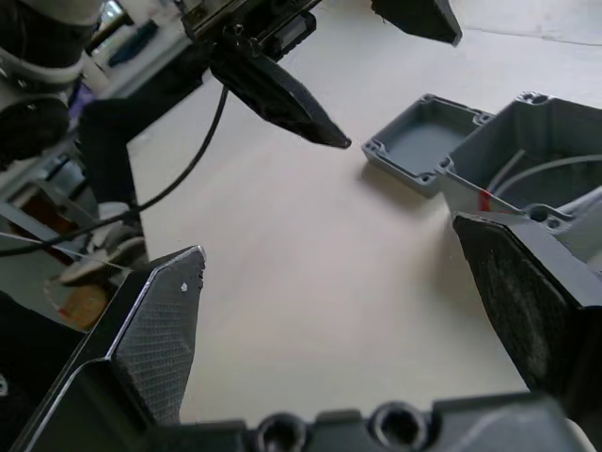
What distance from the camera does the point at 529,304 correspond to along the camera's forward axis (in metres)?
0.07

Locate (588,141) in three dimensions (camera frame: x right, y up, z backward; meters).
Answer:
(0.166, 0.048, -0.210)

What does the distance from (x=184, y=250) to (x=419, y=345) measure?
158 mm

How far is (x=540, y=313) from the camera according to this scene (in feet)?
0.22

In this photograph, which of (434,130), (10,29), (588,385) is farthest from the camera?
(434,130)

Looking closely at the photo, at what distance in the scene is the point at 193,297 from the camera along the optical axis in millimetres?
93

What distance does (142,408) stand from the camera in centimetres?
6.5

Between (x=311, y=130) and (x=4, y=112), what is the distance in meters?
0.21

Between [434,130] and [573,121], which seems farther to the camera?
[434,130]

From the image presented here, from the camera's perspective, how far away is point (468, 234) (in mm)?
99

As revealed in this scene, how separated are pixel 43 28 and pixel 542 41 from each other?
0.38 m

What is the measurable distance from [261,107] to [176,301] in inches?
4.91

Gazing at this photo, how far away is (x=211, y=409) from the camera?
0.24 m

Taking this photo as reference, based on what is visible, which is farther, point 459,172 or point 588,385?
point 459,172

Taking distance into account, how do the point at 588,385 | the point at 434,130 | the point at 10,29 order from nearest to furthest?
1. the point at 588,385
2. the point at 10,29
3. the point at 434,130

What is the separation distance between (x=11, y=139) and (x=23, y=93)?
0.125ft

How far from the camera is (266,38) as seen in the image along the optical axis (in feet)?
0.61

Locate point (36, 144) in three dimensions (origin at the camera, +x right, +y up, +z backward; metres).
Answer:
(-0.195, 0.058, -0.266)

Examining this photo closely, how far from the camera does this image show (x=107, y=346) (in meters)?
0.06

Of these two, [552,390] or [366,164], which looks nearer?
[552,390]

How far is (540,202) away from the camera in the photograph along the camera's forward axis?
0.22 metres

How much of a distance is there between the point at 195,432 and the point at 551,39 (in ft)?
1.31

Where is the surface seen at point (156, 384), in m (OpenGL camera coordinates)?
(-0.028, -0.031, -0.070)
